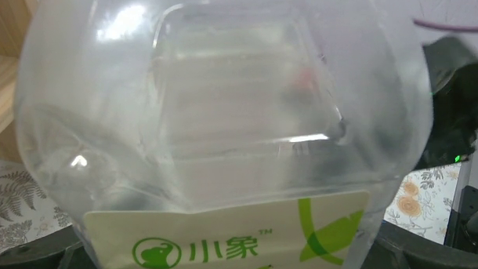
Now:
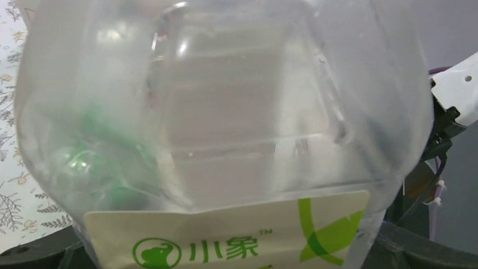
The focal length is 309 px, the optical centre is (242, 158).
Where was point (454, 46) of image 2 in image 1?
out of view
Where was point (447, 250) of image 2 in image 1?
on the gripper
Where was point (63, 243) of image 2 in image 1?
on the gripper
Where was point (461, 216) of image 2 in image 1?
out of view
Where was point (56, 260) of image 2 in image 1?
on the gripper
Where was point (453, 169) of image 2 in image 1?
out of view
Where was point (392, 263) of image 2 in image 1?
on the gripper
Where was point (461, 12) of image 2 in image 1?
out of view
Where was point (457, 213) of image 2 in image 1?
out of view
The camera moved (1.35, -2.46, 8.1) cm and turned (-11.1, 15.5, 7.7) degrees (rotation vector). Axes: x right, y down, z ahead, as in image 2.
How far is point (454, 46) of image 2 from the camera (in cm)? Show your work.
In image 1: out of view, so can't triangulate
Estimated depth ≈ 60.8 cm
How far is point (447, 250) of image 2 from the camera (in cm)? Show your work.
In image 1: it moves with the camera, so can't triangulate
Estimated depth ≈ 7.9 cm
